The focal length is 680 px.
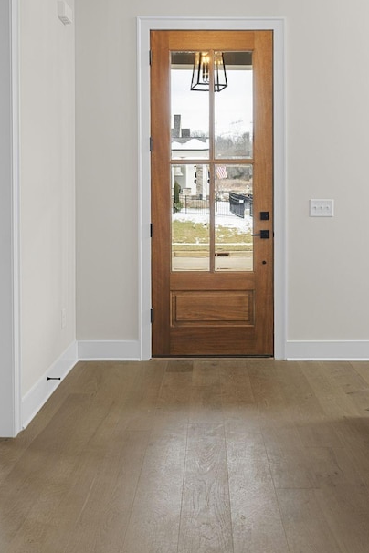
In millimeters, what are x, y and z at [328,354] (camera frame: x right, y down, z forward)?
(1021, 552, 4853)

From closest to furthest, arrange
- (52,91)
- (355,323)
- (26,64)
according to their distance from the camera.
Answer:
1. (26,64)
2. (52,91)
3. (355,323)

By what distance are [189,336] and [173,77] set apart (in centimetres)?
185

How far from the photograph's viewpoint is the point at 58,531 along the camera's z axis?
7.90 feet

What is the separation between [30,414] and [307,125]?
2.67 m

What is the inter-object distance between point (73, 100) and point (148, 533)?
10.5ft

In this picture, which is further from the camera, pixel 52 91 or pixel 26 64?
pixel 52 91

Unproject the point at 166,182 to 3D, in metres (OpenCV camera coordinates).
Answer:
(-0.13, -0.66, 4.80)

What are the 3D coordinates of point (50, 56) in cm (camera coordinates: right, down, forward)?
(-80, -131, 402)

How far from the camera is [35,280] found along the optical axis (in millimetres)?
3733

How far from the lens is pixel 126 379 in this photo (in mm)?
4423

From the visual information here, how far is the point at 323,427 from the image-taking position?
346cm

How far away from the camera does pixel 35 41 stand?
143 inches

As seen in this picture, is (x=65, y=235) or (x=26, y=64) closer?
(x=26, y=64)

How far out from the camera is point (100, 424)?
11.6 feet

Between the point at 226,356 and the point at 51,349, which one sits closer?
the point at 51,349

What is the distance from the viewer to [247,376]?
4.46m

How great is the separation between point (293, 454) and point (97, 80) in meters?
2.95

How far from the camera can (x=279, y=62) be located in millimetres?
4684

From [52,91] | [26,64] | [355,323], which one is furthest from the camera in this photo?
[355,323]

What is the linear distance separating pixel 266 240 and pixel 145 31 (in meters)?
1.69

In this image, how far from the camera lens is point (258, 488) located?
2.73m

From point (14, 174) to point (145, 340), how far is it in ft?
6.45
